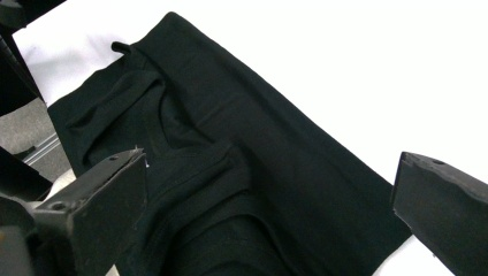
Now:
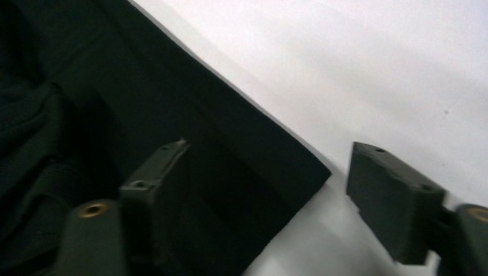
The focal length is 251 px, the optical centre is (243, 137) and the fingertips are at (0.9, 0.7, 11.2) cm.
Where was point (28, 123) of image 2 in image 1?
[217, 166]
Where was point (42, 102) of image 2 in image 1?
[226, 151]
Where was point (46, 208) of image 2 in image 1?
[234, 223]
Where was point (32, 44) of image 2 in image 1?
[179, 97]
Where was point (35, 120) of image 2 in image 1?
[222, 164]
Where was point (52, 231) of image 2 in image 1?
[245, 238]
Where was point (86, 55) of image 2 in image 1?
[228, 112]
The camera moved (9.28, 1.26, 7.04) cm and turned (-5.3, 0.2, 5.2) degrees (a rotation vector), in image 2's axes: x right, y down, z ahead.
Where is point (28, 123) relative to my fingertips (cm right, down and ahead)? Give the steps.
In image 1: (217, 166)
Lens distortion: small
Corrected for the turn = (217, 166) rotated by (5.3, -0.2, -5.2) degrees = (218, 145)
Disparity in x = 218 - 28 = 190 px
Pixels from centre = 218 - 243 = -25 px
Depth = (focal length * move right - pixels from centre * move ahead) / disparity = (251 * 9.28 - (-25) * 7.04) / 190 = (2329.28 - (-176)) / 190 = 2505.28 / 190 = 13.2 cm
Right of the camera: about -11.5 cm
Down from the camera: about -0.8 cm
From the fingertips = (right, down, depth) - fingertips = (-11.5, -0.8, 13.2) - (0.9, 0.7, 11.2) = (-12.4, -1.5, 2.0) cm
If I closed now, would that point be between the fingertips? no
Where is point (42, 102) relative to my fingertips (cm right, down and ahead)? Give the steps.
In image 1: (226, 151)
Lens distortion: small
Corrected for the turn = (226, 151) rotated by (5.3, -0.2, -5.2) degrees = (225, 129)
Disparity in x = 225 - 42 = 183 px
Pixels from centre = 225 - 243 = -18 px
Depth = (focal length * move right - pixels from centre * move ahead) / disparity = (251 * 9.28 - (-18) * 7.04) / 183 = (2329.28 - (-126.72)) / 183 = 2456 / 183 = 13.4 cm
Right of the camera: about -10.9 cm
Down from the camera: about -1.9 cm
From the fingertips = (right, down, depth) - fingertips = (-10.9, -1.9, 13.4) - (0.9, 0.7, 11.2) = (-11.8, -2.6, 2.2) cm
If I closed now, would that point be between the fingertips? no
